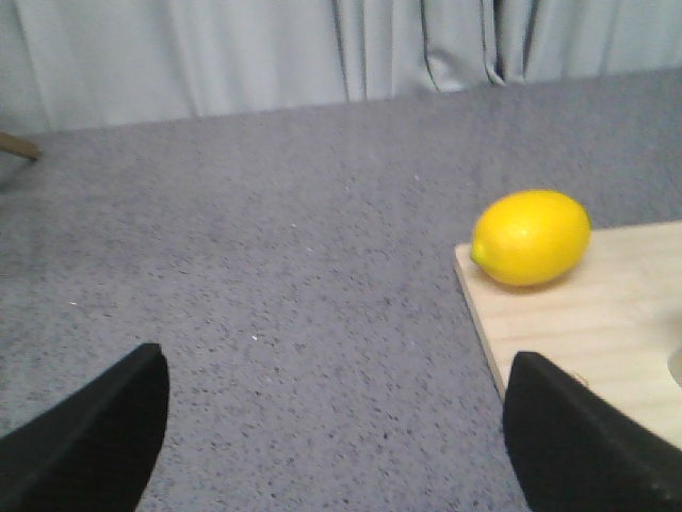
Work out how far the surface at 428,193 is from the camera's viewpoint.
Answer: 51.1 cm
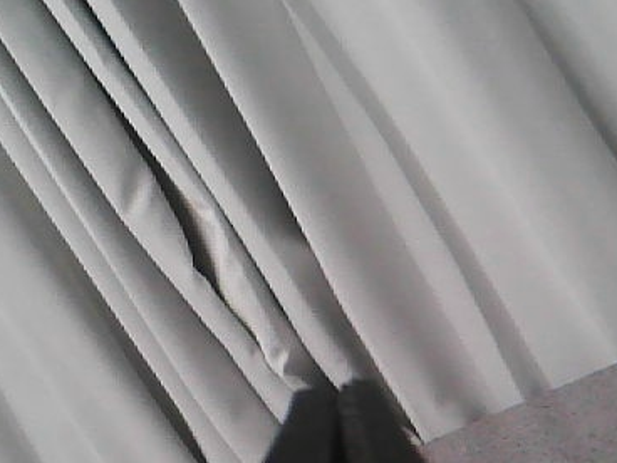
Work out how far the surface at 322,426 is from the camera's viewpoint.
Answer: 9.8 cm
